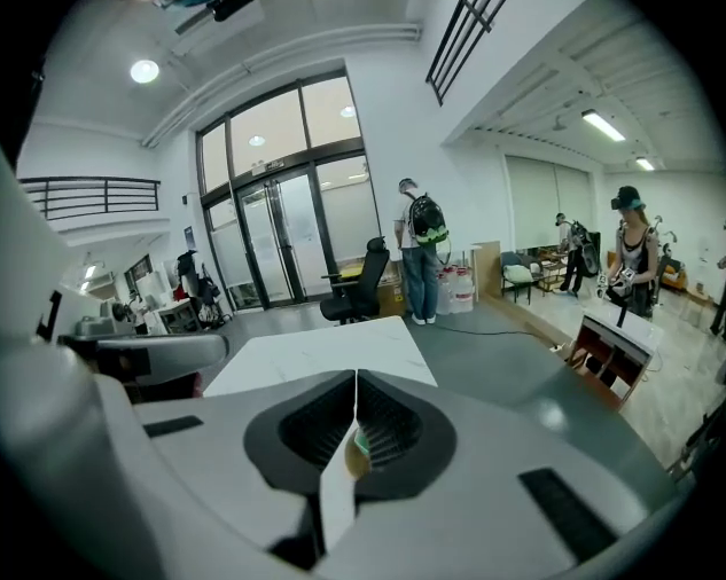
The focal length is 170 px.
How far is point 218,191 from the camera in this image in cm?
253.7

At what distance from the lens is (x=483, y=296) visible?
2351 mm

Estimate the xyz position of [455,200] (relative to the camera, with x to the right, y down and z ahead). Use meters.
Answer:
(1.458, -1.400, 2.346)

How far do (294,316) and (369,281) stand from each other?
177.1 centimetres

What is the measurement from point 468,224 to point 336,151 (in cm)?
243.7

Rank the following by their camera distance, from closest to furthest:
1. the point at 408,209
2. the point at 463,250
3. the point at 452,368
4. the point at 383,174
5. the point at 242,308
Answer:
the point at 452,368
the point at 408,209
the point at 463,250
the point at 383,174
the point at 242,308

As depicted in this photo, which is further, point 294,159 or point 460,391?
point 294,159

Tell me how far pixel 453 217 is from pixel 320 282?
2548 mm

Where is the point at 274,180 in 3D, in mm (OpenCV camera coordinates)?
(-1556, -1939, 2552)

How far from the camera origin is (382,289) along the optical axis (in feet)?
6.744

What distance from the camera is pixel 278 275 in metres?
3.104

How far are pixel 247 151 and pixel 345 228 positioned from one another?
2.517 m

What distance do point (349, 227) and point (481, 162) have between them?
8.185ft

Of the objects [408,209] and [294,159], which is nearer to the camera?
[408,209]

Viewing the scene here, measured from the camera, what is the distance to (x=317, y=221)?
279.0cm

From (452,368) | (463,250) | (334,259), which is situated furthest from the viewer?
(334,259)

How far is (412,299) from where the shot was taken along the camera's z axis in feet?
6.274

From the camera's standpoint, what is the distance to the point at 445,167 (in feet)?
7.228

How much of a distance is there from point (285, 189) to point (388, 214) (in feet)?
6.121

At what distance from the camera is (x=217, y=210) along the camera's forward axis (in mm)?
2735

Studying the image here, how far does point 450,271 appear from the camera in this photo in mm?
2034

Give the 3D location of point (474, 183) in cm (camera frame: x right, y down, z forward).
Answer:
(179.0, -168.8, 224.3)

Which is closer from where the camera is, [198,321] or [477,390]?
[477,390]
